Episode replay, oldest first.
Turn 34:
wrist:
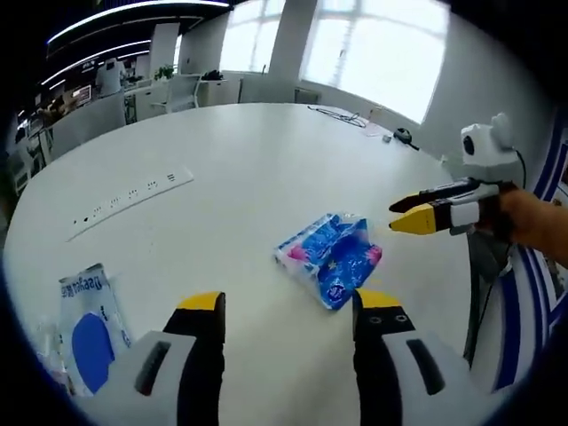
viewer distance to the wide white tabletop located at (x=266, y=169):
385 mm
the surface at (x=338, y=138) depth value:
675 mm
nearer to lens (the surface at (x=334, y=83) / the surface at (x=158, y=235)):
the surface at (x=158, y=235)
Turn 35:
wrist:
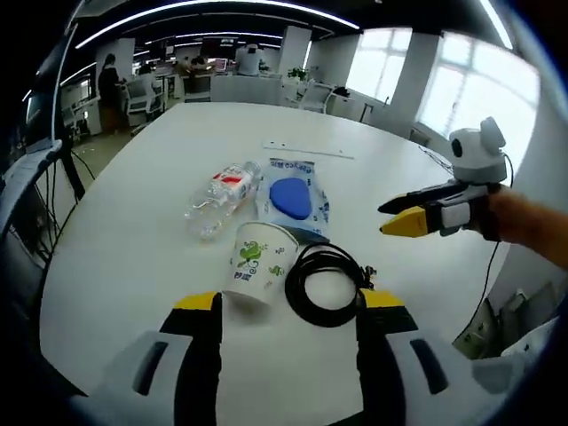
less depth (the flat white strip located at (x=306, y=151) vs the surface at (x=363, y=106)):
the flat white strip located at (x=306, y=151)
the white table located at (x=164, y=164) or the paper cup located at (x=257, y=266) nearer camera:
the paper cup
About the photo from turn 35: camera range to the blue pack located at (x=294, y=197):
333 mm
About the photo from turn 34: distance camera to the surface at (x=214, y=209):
269 mm
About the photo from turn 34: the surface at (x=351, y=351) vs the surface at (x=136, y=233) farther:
the surface at (x=136, y=233)
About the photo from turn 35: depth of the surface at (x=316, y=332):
180 mm
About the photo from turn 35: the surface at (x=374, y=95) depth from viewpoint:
2897 mm
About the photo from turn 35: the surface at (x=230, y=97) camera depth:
931 mm
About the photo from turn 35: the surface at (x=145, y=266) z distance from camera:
184 mm
